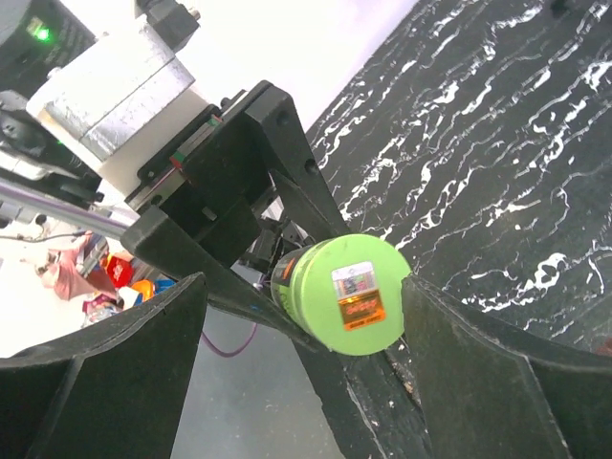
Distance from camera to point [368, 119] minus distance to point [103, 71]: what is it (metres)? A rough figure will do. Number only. 0.56
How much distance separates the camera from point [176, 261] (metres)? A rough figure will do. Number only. 0.17
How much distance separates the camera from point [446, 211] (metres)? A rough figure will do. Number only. 0.51
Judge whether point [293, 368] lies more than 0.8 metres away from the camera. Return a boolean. False
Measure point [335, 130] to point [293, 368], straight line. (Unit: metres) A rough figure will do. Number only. 0.45
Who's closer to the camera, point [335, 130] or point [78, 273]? point [335, 130]
